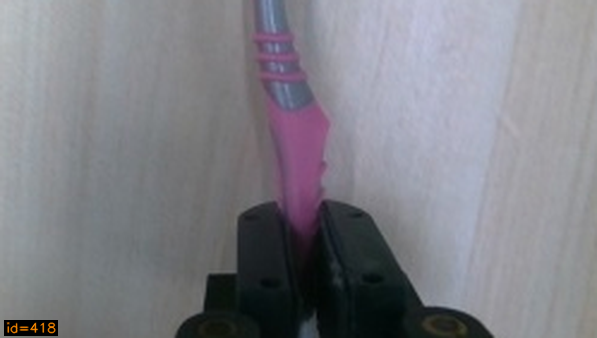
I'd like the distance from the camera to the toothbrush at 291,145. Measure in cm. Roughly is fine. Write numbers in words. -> ten centimetres
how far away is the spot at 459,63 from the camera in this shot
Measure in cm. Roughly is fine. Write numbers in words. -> eleven centimetres
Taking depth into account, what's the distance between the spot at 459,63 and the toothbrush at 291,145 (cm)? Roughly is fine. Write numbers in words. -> four centimetres
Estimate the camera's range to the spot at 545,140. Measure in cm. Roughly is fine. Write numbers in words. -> eleven centimetres
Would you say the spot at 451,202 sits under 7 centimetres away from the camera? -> no
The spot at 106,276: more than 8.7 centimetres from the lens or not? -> yes
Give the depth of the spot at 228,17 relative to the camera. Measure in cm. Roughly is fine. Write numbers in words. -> eleven centimetres
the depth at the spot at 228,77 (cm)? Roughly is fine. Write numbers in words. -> eleven centimetres
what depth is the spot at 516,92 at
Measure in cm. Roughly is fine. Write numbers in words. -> eleven centimetres
